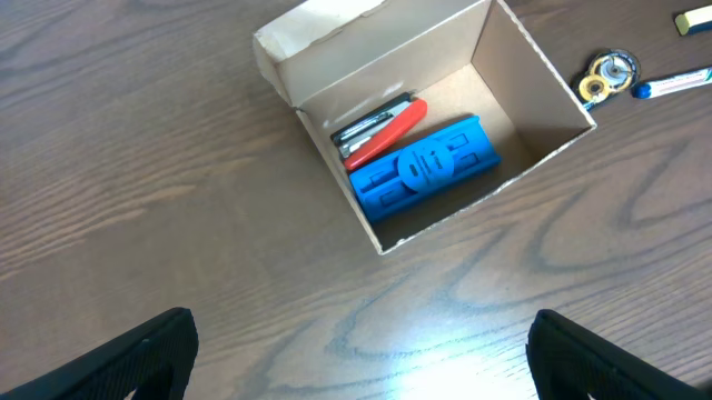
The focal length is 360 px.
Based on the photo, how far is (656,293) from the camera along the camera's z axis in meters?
0.336

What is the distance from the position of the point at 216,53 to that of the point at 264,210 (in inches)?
7.75

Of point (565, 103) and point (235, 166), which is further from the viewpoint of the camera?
point (235, 166)

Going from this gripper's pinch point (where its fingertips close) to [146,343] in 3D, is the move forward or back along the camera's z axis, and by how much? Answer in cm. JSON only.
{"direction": "back", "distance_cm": 2.0}

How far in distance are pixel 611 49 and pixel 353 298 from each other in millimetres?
375

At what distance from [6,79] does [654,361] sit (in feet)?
2.529

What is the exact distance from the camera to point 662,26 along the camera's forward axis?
0.376 m

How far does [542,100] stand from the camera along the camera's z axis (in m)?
0.306

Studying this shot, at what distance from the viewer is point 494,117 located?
377mm

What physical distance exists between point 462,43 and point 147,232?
0.379 meters

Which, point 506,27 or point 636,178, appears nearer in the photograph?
point 506,27

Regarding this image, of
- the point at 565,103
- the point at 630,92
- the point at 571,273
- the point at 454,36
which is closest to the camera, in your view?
the point at 565,103

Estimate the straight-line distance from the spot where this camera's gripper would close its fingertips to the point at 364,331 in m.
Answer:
0.277

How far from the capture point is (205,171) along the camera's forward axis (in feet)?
1.301

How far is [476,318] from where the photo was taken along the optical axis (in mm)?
347

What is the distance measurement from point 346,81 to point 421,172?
110 mm

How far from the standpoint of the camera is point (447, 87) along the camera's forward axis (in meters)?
0.387

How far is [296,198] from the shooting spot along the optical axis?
1.256ft

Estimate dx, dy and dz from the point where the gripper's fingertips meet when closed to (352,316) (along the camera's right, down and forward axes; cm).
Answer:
(-0.6, 8.1, 26.3)

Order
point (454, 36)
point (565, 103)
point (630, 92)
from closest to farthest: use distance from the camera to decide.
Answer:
point (565, 103), point (454, 36), point (630, 92)

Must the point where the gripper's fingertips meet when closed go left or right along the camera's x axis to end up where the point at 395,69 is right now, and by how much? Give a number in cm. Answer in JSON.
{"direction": "right", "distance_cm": 3.4}

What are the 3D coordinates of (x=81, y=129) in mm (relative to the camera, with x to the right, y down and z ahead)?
(-325, -83, 419)

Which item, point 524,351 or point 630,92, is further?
point 630,92

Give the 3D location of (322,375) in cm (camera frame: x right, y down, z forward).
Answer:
(-3.6, 17.1, 35.2)

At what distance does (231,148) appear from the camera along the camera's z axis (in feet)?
1.307

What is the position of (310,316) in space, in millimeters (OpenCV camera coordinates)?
(-48, 116, 362)

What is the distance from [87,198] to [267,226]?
214mm
